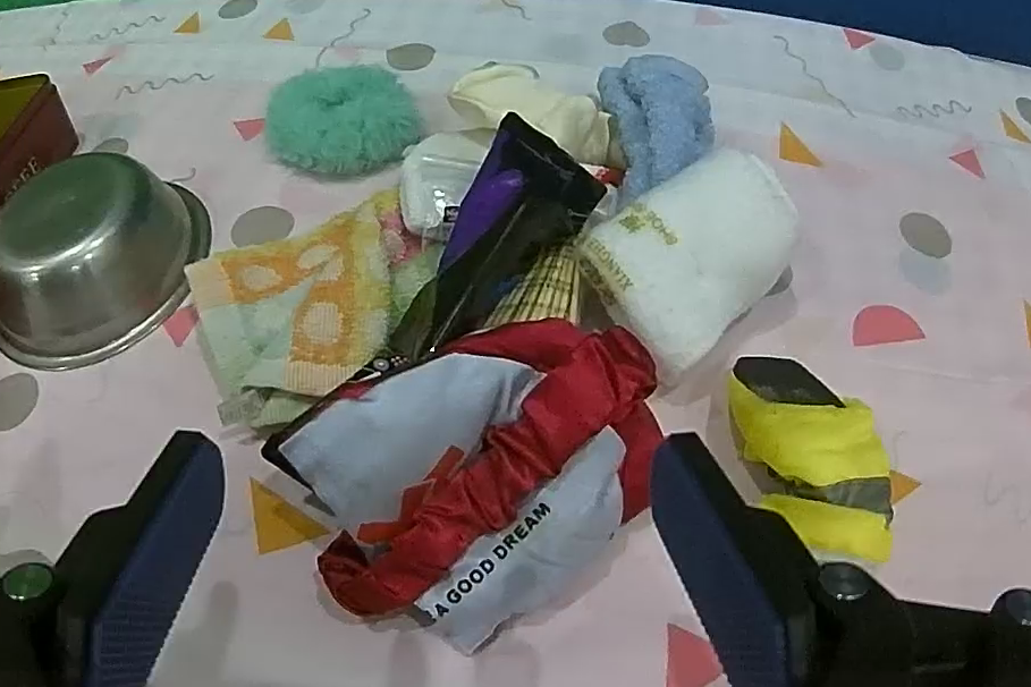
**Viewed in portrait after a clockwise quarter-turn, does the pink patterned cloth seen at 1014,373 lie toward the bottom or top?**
Bottom.

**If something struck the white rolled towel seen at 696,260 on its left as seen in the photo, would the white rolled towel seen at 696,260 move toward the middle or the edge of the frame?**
The edge.

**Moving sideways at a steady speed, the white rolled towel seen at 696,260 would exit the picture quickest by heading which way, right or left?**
Right.

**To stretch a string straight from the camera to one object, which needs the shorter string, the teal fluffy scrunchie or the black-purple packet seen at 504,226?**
The black-purple packet.

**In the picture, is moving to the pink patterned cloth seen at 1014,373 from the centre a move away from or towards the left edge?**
Away from.

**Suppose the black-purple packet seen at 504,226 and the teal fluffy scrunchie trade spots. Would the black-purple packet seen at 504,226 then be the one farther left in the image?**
Yes.

